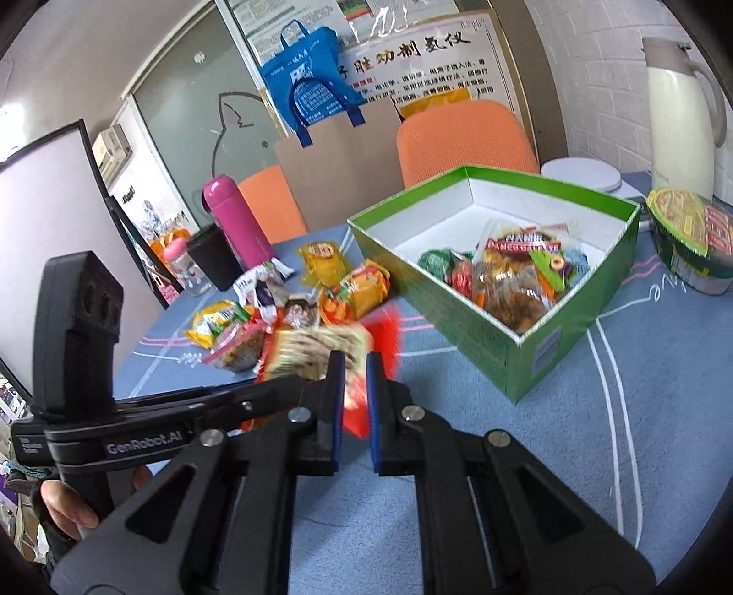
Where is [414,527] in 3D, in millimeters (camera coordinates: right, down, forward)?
(35, 139, 118)

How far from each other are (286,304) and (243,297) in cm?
12.2

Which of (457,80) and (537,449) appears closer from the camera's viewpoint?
(537,449)

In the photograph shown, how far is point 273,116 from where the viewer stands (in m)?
0.954

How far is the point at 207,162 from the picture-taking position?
1.221 metres

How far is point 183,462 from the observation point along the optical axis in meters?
0.053

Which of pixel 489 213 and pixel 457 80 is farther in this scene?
pixel 457 80

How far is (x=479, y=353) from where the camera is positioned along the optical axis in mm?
176

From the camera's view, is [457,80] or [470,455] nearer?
[470,455]

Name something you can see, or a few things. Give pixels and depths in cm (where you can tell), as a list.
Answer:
- blue bag (312, 78): 71.1 cm
- instant noodle bowl (692, 238)
- green box (518, 321): 17.8 cm

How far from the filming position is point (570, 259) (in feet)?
0.561

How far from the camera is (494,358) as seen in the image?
0.514 ft

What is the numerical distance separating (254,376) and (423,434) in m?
0.255

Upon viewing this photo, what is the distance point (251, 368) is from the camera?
0.288 metres

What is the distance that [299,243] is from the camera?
1.829ft

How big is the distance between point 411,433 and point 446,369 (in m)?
0.144

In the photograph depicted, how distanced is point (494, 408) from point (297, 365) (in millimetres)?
134

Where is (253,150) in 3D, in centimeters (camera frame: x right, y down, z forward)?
(-46.2, -64.0, 112.9)
